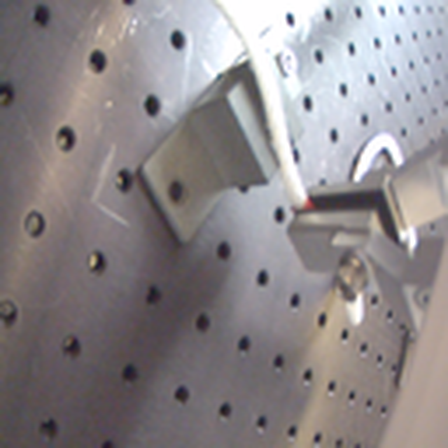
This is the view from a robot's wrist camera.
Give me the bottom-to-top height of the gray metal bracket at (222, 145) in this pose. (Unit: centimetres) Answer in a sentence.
It's 2.9 centimeters tall.
